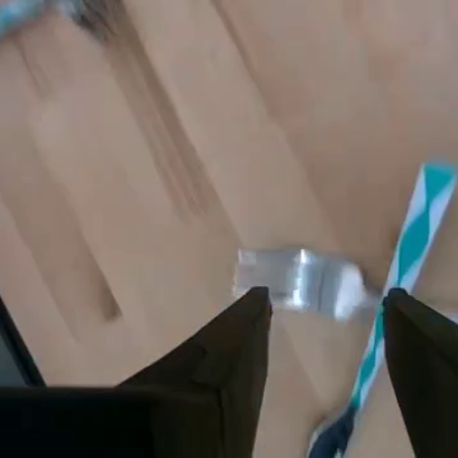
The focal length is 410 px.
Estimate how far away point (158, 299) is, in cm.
23.5
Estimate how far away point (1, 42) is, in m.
0.239
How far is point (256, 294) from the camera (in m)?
0.099
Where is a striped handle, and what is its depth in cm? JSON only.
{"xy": [403, 260], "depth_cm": 16.9}
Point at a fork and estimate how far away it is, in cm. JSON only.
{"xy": [305, 283], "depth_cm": 19.8}
